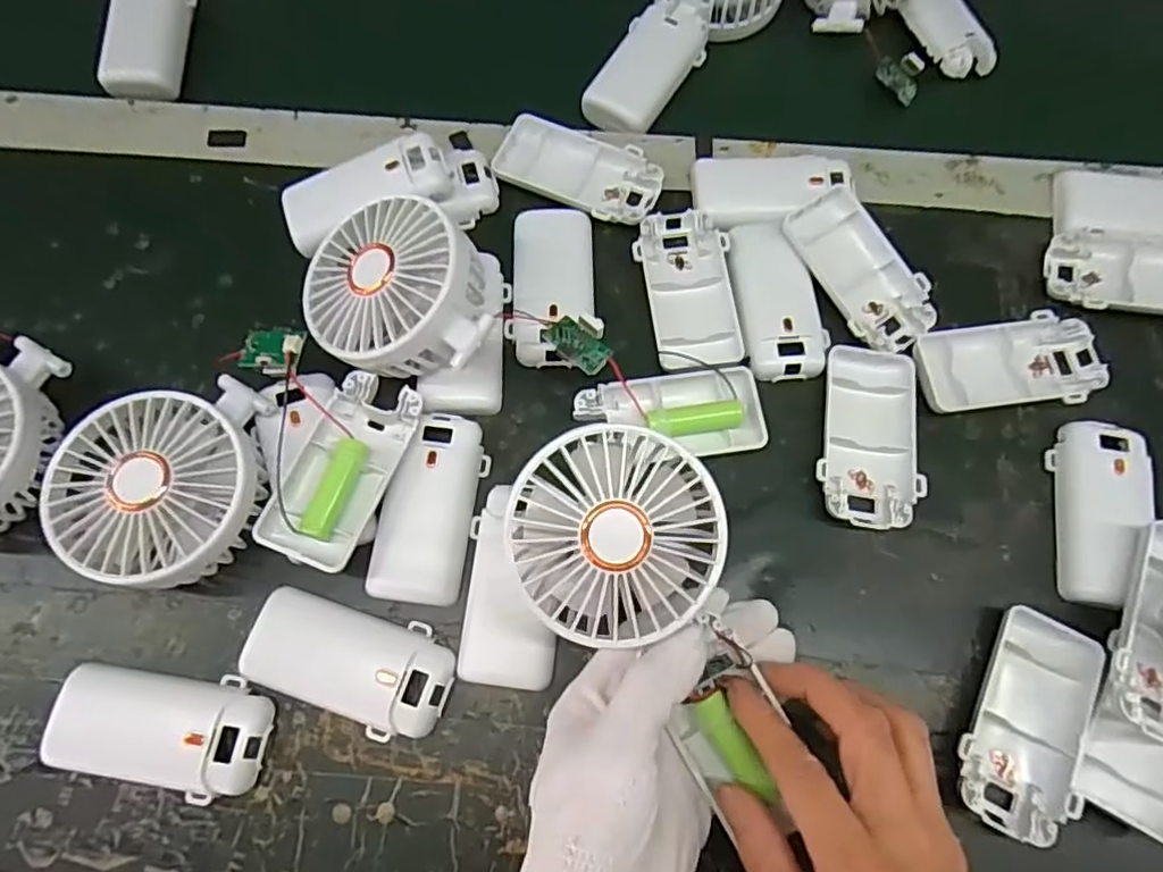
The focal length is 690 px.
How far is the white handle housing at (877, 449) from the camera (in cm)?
35.5
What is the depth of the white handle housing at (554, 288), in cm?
38.0
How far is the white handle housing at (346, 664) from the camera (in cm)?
31.6
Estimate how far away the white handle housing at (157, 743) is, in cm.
30.5
